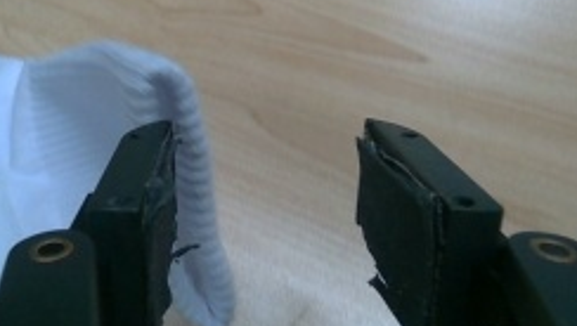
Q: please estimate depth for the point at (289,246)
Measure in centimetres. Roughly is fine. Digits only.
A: 18
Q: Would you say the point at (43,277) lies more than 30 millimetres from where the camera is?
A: yes
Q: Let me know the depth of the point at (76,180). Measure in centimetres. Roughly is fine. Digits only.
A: 18
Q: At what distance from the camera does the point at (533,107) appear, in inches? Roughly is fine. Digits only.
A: 8
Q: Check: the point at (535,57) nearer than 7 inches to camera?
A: no
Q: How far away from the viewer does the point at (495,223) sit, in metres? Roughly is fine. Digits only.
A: 0.08
